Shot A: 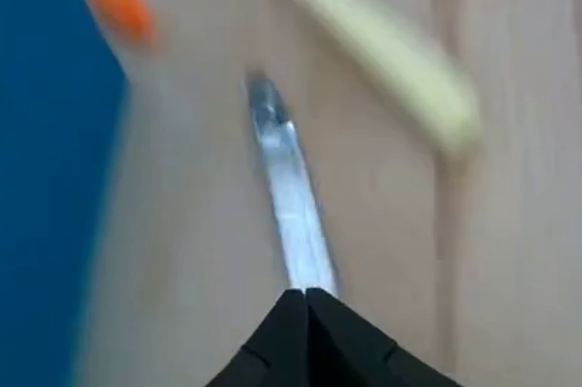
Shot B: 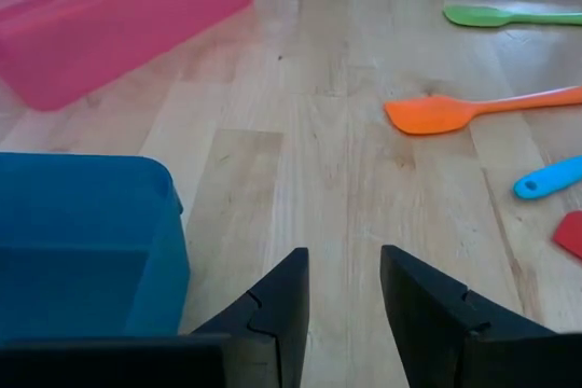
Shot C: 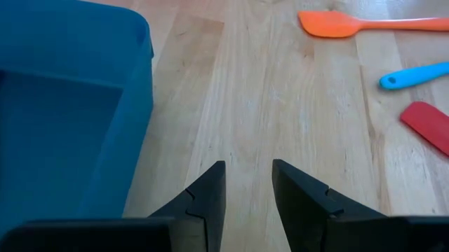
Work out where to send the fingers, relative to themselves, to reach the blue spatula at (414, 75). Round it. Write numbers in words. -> Right seventeen centimetres; up three centimetres; forward twelve centimetres
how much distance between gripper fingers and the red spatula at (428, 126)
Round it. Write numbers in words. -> Nineteen centimetres
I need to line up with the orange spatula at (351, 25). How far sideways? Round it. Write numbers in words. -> Right twelve centimetres
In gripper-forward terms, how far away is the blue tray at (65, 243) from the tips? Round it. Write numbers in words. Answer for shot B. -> Seven centimetres
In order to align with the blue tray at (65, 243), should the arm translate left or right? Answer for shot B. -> Left
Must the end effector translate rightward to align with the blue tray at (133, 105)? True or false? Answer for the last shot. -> False
